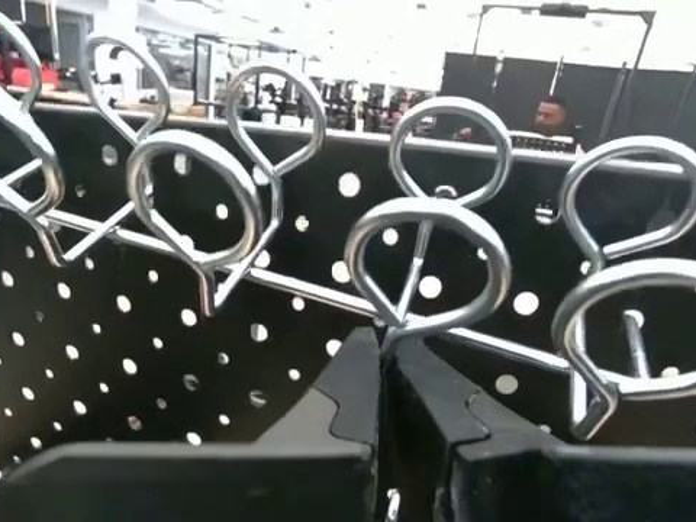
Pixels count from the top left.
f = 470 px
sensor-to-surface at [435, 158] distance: 13.5 centimeters.
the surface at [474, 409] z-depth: 6.6 centimeters.
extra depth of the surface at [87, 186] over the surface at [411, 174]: 3.4 centimeters.
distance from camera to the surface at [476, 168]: 13.2 centimeters.
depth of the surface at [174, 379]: 18.1 centimeters.
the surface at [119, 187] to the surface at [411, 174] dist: 10.7 centimeters.
